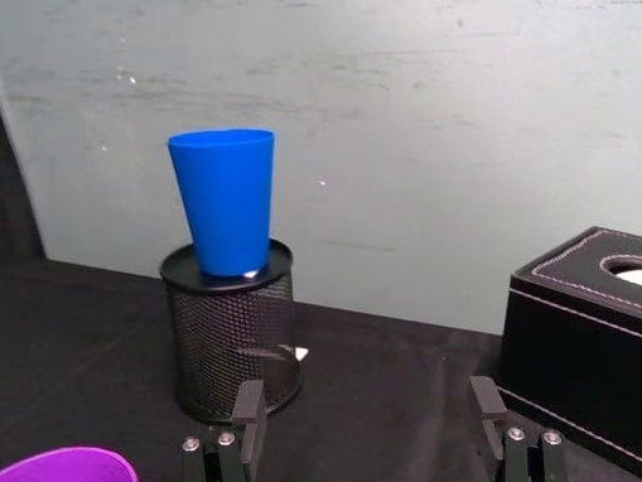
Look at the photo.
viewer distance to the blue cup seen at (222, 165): 27.4 centimetres
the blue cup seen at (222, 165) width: 5.1 centimetres
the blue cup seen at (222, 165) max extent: 9.4 centimetres
